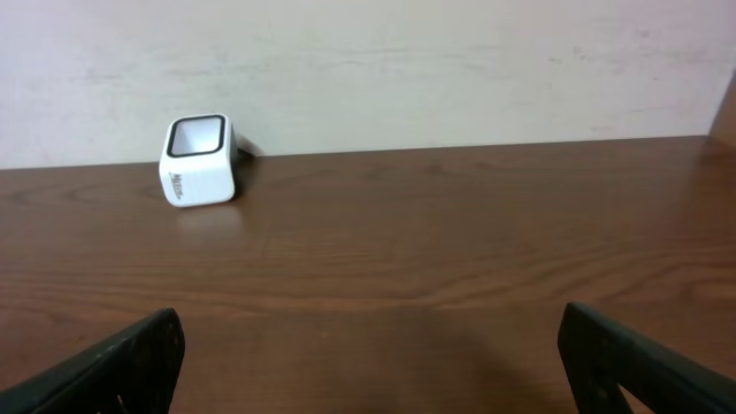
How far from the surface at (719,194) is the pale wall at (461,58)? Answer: 13.9 inches
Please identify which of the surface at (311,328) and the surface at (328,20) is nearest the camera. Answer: The surface at (311,328)
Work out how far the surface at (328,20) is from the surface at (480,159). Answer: 11.5 inches
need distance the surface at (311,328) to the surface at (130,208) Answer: 13.6 inches
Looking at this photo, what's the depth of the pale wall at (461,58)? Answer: 21.0 inches
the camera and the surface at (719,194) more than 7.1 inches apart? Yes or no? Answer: Yes
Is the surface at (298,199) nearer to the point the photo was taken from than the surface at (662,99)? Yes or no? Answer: Yes
